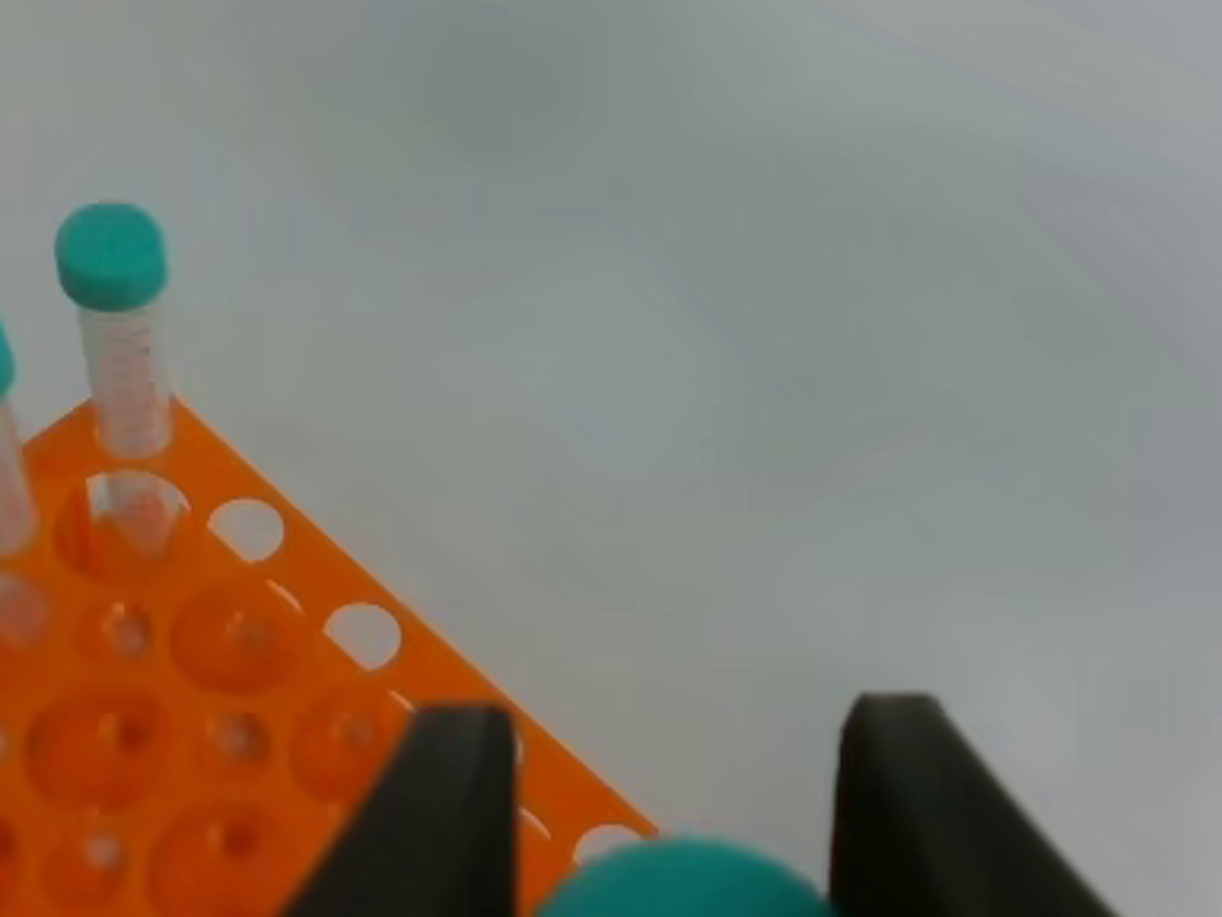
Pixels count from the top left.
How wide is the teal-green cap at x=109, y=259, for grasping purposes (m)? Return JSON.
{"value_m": 0.020}
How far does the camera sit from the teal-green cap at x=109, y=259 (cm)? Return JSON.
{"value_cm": 36.1}
